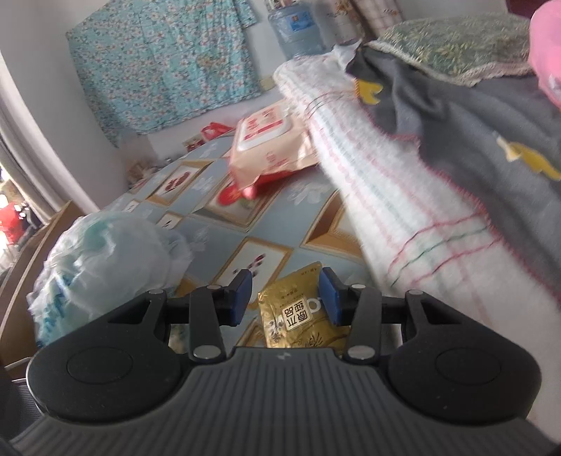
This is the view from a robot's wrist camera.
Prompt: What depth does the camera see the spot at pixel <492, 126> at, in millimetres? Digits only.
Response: 167

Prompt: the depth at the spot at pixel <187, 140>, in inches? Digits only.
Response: 71.2

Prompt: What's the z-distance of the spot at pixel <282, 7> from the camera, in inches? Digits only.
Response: 45.4

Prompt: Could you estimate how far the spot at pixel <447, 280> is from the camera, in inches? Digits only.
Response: 4.0

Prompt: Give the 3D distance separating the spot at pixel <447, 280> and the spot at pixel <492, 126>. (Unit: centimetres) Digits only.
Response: 16.7

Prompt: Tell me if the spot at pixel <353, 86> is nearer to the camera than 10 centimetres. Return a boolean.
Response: false

